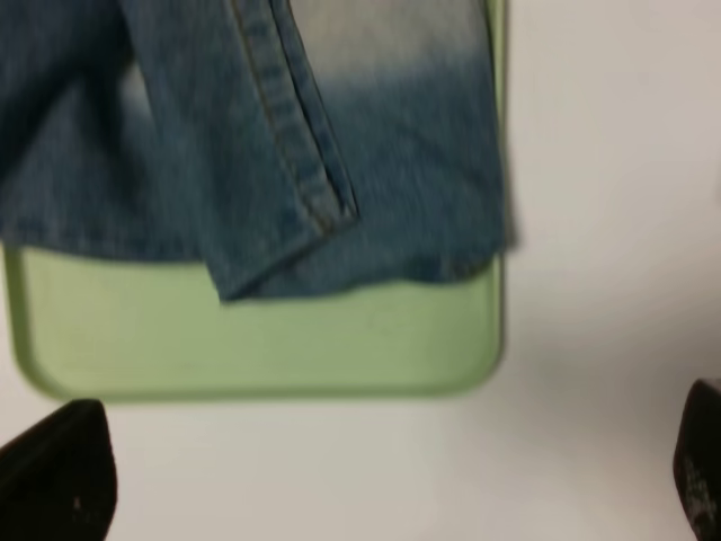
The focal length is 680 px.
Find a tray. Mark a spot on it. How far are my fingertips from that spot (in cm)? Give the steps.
Where the fingertips would meet: pixel (385, 440), depth ~ 12.4 cm
Tray: pixel (283, 349), depth ~ 36.6 cm
Ahead = object depth - fingertip depth = 36.6 - 12.4 = 24.2 cm
Right of the fingertips ~ -4.8 cm
Down from the fingertips ~ 1.0 cm
Straight-line distance = sqrt(ahead**2 + right**2 + down**2) = sqrt(24.2**2 + (-4.8)**2 + 1.0**2) = 24.7 cm
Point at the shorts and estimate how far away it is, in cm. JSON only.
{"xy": [317, 147], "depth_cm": 32.6}
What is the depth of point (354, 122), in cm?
32.6
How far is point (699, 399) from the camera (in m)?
0.113
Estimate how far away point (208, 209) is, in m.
0.332
